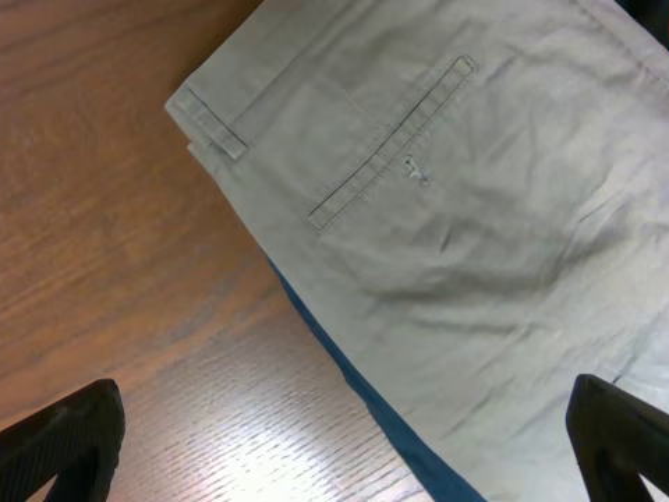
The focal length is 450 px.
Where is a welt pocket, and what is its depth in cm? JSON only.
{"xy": [462, 69], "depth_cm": 27.0}
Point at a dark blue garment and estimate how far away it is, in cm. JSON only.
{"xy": [434, 467], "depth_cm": 30.7}
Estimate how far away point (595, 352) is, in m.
0.301
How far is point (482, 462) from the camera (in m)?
0.304
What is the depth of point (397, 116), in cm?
27.2
